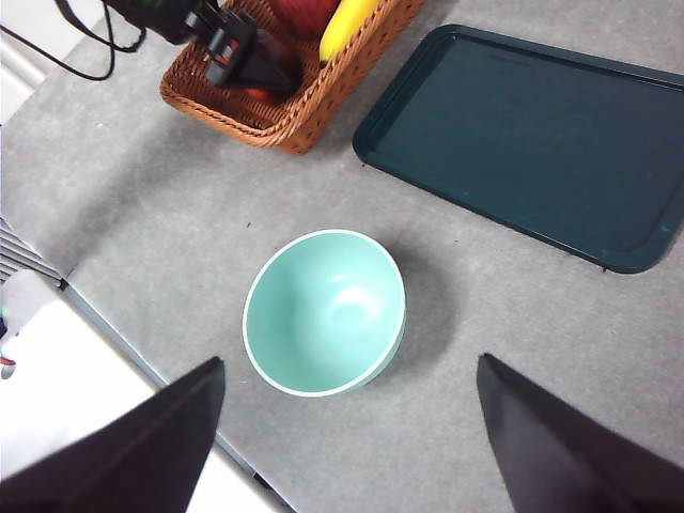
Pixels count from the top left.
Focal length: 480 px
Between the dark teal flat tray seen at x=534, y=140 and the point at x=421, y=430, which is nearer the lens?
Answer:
The point at x=421, y=430.
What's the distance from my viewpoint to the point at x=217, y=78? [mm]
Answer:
436 millimeters.
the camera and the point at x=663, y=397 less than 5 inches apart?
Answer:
No.
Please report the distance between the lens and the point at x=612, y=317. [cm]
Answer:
32 centimeters.
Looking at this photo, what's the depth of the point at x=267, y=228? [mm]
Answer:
448 millimeters.
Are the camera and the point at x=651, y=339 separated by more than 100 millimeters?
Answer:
Yes.
